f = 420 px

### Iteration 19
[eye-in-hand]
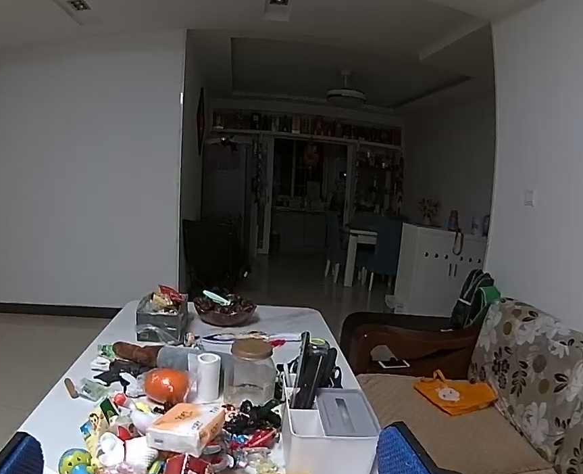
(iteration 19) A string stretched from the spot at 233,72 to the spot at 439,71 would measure 8 feet.

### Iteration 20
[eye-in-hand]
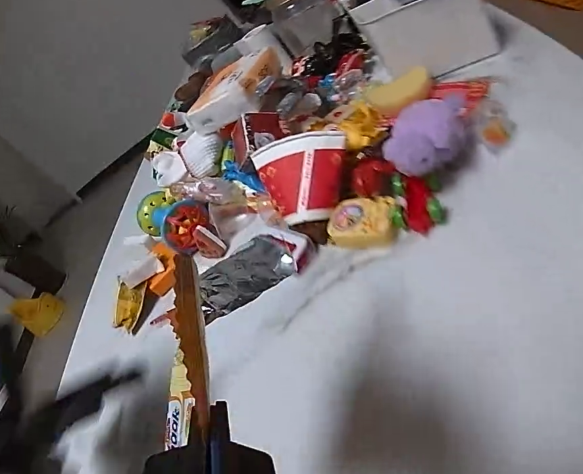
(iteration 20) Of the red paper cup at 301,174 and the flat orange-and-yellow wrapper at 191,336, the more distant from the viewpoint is the red paper cup.
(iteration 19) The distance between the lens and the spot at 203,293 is 5 feet.
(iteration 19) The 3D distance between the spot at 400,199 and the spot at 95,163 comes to 17 feet.
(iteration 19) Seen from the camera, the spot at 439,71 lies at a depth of 14 feet.
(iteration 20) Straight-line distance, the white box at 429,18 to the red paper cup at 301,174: 1 foot.
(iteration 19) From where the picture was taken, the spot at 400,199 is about 23 feet away.
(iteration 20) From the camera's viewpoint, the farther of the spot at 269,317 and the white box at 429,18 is the white box at 429,18.
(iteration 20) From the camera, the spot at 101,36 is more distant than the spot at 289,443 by 9 feet.
